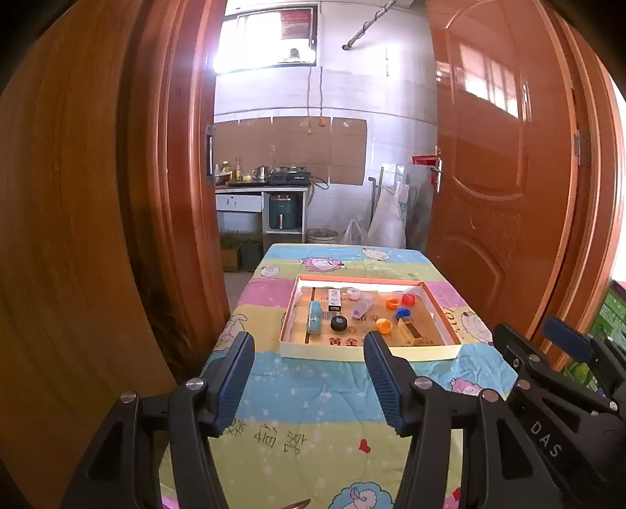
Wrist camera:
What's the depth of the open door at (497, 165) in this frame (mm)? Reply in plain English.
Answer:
About 589 mm from the camera.
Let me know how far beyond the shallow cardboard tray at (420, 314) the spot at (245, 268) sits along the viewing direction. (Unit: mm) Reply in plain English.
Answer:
Just about 1627 mm.
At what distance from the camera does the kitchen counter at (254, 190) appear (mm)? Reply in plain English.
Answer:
I'd say 1723 mm.
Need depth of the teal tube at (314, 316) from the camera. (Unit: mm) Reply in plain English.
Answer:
It's about 433 mm away.
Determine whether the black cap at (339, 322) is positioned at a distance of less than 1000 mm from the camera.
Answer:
Yes.
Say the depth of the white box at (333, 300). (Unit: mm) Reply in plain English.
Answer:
Close to 482 mm.
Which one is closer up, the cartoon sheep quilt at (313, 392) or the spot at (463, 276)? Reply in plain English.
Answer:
The cartoon sheep quilt at (313, 392) is closer to the camera.
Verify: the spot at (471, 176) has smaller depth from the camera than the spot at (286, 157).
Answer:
Yes.
